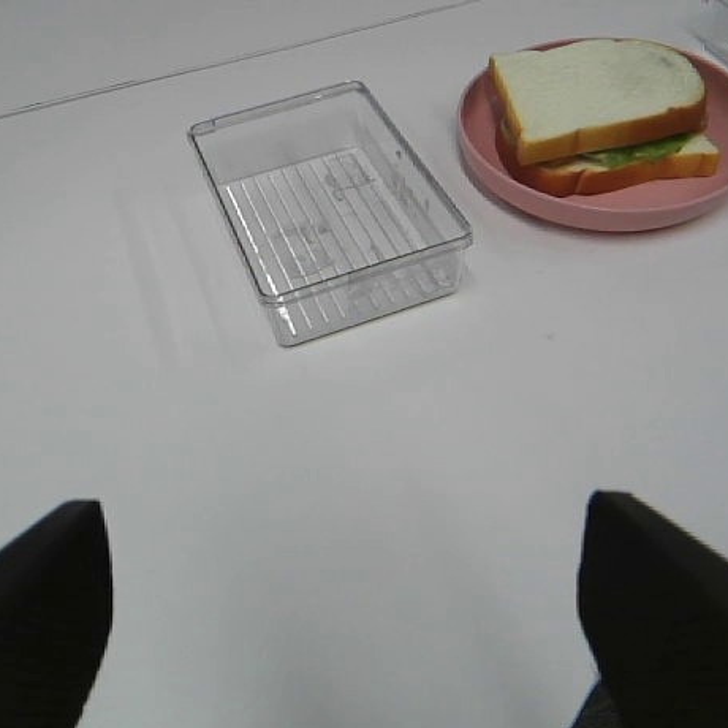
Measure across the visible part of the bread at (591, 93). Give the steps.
True span ≈ 13.7 cm
Opposite edges: (504, 111), (696, 72)
Span in pixels = sqrt((696 - 504)^2 + (111 - 72)^2) = 196 px
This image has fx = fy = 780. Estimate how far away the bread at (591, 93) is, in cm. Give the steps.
Depth = focal length * true span / span in pixels = 780 * 13.7 / 196 = 54.5 cm
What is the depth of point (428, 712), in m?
0.333
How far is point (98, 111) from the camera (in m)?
0.661
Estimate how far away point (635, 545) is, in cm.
10.1
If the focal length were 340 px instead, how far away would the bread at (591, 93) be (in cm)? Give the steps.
Depth = focal length * true span / span in pixels = 340 * 13.7 / 196 = 23.8 cm
